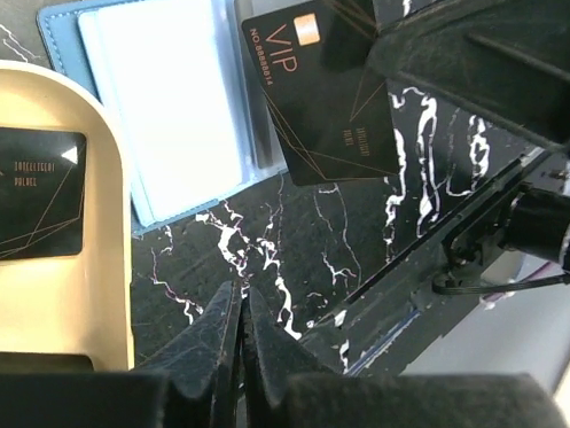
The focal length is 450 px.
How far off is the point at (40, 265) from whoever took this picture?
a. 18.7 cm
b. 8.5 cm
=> a
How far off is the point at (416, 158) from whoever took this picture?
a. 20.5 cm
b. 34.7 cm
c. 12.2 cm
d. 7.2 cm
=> b
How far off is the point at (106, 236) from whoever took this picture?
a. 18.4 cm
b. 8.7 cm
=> a
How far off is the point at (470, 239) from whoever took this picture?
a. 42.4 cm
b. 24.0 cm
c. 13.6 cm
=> a
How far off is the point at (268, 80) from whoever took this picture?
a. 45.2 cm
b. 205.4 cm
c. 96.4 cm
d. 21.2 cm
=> d
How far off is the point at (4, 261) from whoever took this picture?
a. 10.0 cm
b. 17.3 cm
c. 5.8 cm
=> b
